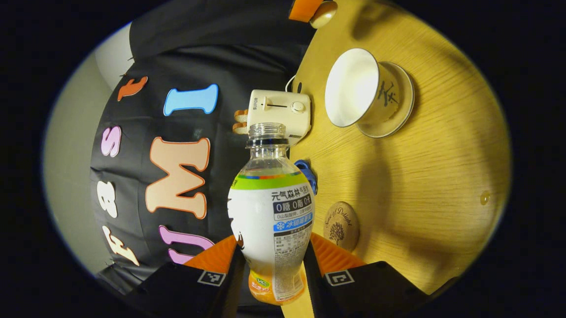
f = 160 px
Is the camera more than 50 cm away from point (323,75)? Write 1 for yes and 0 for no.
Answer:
0
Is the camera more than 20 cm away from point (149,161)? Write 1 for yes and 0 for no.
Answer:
1
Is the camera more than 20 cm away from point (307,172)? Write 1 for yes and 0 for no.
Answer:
1
